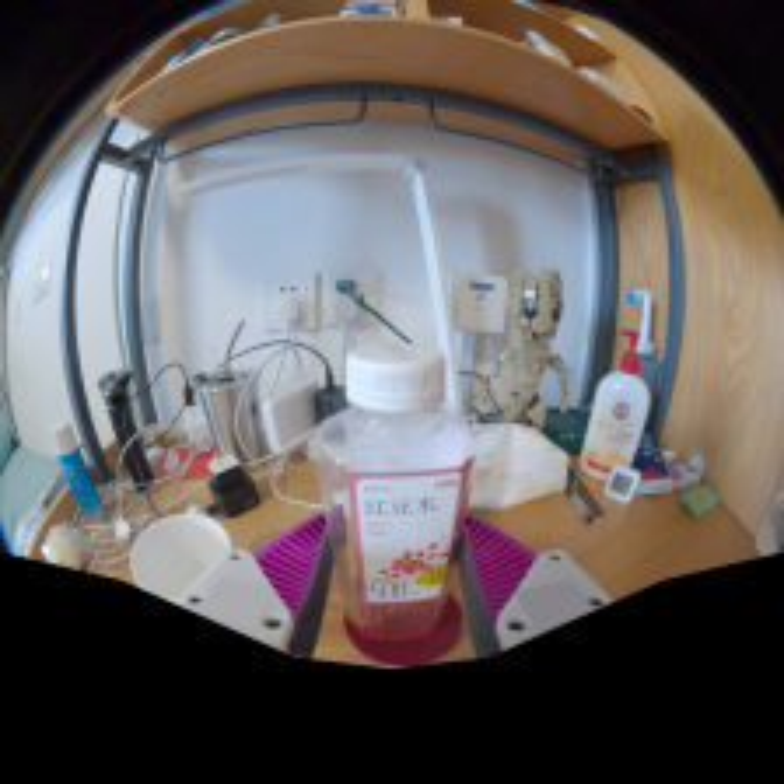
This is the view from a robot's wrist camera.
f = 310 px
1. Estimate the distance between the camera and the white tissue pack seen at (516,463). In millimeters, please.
About 299 millimetres
